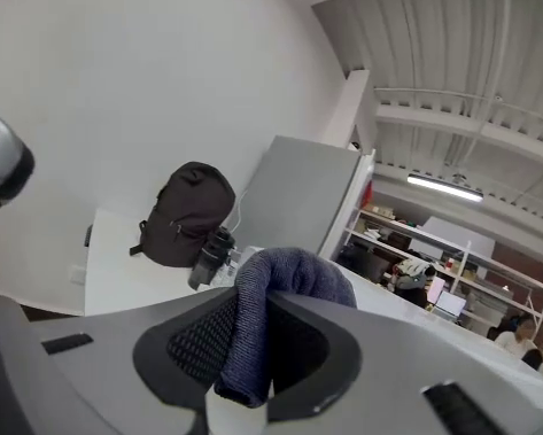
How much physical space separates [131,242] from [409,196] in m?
4.158

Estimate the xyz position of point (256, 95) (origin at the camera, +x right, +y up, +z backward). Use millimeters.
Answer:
(-74, 708, -861)

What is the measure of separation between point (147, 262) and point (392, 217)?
3.296 metres

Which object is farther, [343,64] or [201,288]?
[343,64]

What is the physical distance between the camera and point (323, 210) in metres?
0.756

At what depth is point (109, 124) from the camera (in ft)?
1.445

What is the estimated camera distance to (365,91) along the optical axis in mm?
1405

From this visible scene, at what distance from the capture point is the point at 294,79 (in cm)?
100.9

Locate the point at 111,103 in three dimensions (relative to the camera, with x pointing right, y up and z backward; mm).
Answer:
(-606, 427, -413)

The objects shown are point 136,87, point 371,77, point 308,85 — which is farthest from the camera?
point 371,77

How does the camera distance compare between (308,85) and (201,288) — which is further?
(308,85)

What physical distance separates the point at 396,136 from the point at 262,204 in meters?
2.614

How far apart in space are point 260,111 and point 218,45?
437 millimetres

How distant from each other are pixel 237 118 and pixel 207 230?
0.640 metres

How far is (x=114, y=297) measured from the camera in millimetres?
265

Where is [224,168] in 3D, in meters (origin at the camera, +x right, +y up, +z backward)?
(-0.258, 0.272, -0.901)

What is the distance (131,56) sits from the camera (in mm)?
374

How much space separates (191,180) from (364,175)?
2.279 feet

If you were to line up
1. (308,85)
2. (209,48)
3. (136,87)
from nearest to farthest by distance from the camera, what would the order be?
1. (136,87)
2. (209,48)
3. (308,85)

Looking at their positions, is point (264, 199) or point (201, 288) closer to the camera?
point (201, 288)

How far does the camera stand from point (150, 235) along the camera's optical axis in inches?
18.56

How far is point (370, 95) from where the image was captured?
1527 millimetres

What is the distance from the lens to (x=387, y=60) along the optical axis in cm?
116.9
